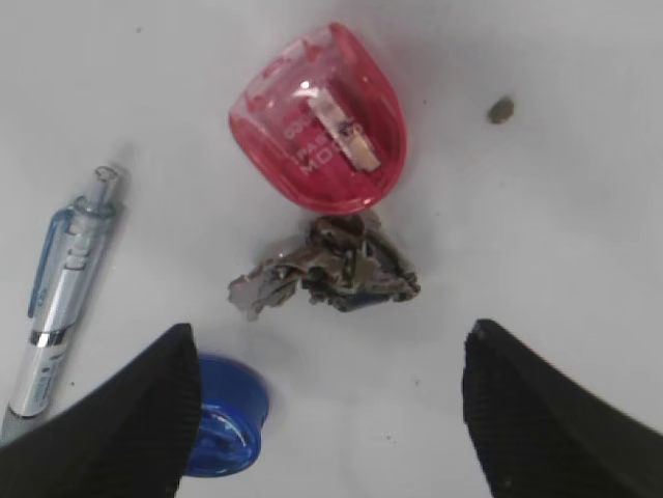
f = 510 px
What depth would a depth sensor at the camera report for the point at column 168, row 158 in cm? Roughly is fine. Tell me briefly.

About 14 cm.

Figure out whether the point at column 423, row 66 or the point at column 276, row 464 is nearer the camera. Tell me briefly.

The point at column 423, row 66 is nearer the lens.

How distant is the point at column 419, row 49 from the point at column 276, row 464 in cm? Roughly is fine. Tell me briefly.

That's roughly 15 cm.

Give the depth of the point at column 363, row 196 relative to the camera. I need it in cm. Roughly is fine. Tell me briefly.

Estimated at 12 cm.

